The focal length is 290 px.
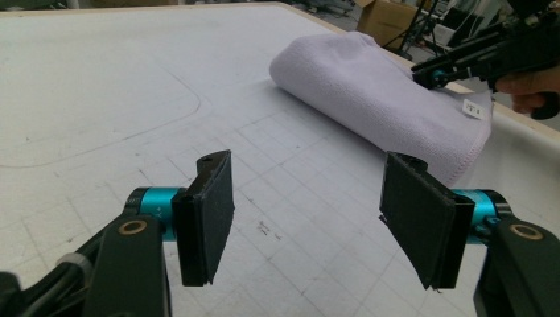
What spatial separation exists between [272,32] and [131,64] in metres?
0.224

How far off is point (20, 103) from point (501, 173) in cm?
40.0

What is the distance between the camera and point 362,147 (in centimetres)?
25.0

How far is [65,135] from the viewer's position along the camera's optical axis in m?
0.187

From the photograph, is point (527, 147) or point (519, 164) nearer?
point (519, 164)

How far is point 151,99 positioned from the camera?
235mm

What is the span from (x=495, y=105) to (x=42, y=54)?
538 mm

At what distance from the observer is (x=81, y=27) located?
307 mm

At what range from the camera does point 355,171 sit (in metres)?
0.224

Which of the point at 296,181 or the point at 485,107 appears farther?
the point at 485,107

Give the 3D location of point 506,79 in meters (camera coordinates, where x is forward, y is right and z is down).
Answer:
(0.288, 0.229, -0.080)

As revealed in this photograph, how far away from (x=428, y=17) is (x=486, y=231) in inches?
122.17

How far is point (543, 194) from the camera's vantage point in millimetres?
256

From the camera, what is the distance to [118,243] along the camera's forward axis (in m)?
0.061

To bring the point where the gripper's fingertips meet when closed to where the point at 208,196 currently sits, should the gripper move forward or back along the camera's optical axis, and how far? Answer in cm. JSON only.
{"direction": "back", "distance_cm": 3.6}

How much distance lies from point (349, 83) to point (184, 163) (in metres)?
0.149

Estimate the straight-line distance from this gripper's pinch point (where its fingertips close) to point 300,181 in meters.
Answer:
0.089

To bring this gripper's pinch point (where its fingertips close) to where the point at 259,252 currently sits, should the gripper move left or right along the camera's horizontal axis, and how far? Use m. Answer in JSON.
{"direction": "left", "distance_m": 0.021}

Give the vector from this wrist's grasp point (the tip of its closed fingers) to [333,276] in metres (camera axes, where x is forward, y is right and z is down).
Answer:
(0.040, 0.019, 0.056)

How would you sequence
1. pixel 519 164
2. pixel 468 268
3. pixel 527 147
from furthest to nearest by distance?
pixel 527 147
pixel 519 164
pixel 468 268

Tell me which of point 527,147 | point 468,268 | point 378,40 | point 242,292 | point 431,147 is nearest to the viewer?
point 242,292

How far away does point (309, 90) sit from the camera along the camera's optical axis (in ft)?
0.854

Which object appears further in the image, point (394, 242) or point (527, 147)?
point (527, 147)

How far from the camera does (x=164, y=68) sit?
27.9 cm

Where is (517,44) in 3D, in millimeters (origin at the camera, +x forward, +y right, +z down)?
(260, 217, -105)

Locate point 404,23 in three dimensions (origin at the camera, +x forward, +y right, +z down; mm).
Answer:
(2519, 1101, -1198)

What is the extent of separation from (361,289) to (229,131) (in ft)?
0.473
